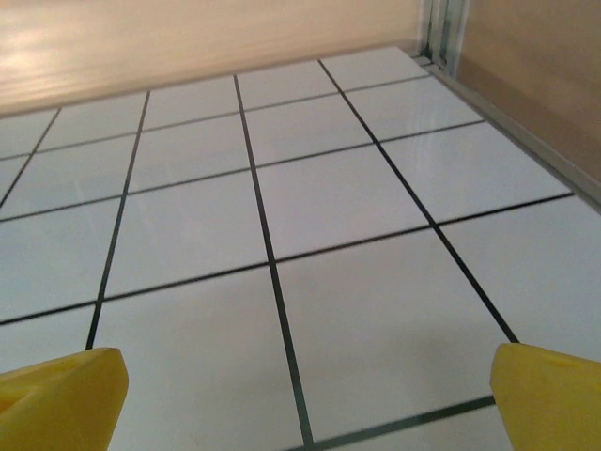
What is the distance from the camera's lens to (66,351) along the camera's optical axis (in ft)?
0.613

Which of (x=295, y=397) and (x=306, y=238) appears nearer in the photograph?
(x=295, y=397)

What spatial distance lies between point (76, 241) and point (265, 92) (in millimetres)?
234

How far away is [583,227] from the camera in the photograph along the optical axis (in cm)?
21.0

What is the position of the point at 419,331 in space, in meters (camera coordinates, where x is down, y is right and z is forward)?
(0.048, 0.056, 0.175)

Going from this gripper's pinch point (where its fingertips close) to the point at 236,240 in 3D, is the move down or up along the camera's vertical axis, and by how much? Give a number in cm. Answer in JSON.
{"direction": "up", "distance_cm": 2.8}

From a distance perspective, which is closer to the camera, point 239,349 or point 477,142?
point 239,349

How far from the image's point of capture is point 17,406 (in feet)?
0.214

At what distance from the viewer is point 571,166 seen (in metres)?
0.299

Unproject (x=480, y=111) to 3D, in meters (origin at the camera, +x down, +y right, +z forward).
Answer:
(-0.108, 0.164, 0.336)

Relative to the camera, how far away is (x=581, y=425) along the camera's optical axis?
6.4 cm

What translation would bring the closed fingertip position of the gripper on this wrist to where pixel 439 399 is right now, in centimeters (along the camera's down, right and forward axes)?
(3.6, 5.5, 5.9)

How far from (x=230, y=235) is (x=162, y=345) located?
0.259 ft

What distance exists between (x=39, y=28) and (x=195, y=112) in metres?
0.192

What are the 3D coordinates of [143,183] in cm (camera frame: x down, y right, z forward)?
(-3.6, -12.3, 28.9)

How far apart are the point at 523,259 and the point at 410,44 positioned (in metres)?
0.378

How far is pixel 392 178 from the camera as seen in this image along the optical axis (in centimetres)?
26.1

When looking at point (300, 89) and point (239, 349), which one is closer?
point (239, 349)

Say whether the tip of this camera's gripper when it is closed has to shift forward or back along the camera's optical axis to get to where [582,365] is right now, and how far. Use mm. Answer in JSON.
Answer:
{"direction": "back", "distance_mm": 19}

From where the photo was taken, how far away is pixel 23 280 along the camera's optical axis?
22.7cm

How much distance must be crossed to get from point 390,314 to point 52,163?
1.046 ft

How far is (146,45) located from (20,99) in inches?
6.25

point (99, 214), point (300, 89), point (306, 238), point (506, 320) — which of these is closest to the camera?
point (506, 320)

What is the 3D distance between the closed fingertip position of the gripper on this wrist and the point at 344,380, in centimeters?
7.8

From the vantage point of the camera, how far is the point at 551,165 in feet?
0.941

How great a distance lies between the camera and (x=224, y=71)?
448mm

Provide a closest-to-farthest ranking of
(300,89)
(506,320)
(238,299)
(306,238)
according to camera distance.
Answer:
(506,320) < (238,299) < (306,238) < (300,89)
